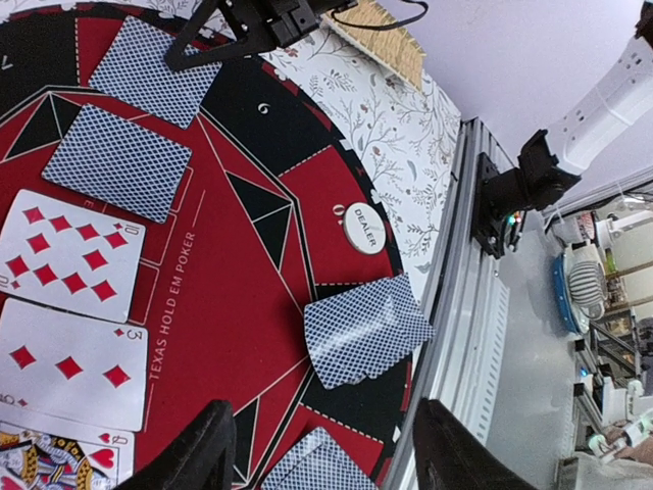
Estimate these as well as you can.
Query: how far is it the point at (262, 180) to the point at (87, 232)
A. 3 inches
B. 5 inches
Result: B.
Query: In this picture, how far from the camera is the point at (262, 180)?
A. 5 inches
B. 10 inches
Result: B.
Query: Need depth of the point at (442, 281) from the camera.
A. 14 inches
B. 5 inches
C. 10 inches
D. 7 inches
Result: A.
Query: What's the camera's distance to the point at (87, 232)?
A. 7 inches
B. 3 inches
C. 4 inches
Result: A.
Query: Is the point at (42, 329) in excess of 9.7 inches from the lens?
A. Yes
B. No
Result: B.
Query: Quick one: depth of the point at (606, 325)?
A. 456 inches
B. 109 inches
C. 283 inches
D. 175 inches
Result: B.
Query: What's the range from the camera to the point at (59, 276)?
A. 1 inch
B. 6 inches
C. 3 inches
D. 2 inches
Result: B.
Query: I need to know if the point at (537, 316) is closer than 40 inches to the camera.
A. No
B. Yes
Result: B.
